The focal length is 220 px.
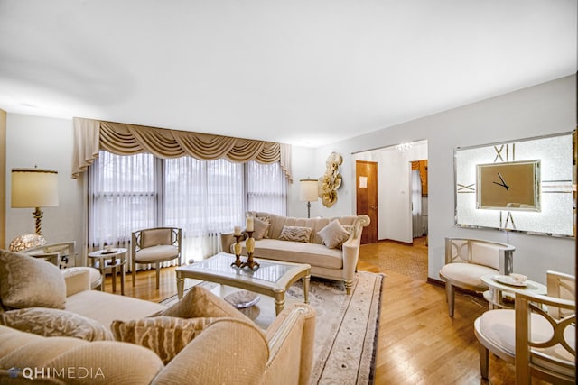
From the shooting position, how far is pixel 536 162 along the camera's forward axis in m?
2.27

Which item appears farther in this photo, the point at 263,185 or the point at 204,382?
the point at 263,185

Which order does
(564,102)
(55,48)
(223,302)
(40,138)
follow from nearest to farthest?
1. (223,302)
2. (55,48)
3. (564,102)
4. (40,138)

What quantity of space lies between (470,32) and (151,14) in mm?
2123

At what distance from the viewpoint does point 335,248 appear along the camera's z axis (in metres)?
3.12

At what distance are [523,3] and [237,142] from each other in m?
3.88

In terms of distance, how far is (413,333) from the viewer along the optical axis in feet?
6.46

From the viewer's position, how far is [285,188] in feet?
16.9

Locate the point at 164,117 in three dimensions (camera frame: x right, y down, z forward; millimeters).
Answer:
(-1798, -1086, 3244)

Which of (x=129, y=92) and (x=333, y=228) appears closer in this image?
(x=129, y=92)

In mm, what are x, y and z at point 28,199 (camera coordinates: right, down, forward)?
(-2683, 74, 2307)

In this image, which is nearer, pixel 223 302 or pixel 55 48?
pixel 223 302

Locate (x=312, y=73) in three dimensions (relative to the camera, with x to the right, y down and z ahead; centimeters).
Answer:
(22, -112, 211)

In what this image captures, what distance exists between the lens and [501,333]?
1306 millimetres

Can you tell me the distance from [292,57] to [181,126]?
2.55 meters

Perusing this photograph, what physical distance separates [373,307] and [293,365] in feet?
5.82

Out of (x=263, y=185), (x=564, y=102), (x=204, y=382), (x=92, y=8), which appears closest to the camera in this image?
(x=204, y=382)

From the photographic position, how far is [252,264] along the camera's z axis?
2434 mm

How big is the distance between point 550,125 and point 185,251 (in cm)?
503

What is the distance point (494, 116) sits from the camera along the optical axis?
8.42ft

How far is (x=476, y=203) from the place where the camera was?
2.71m

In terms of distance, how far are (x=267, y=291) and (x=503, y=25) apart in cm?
260

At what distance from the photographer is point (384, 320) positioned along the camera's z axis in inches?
85.7
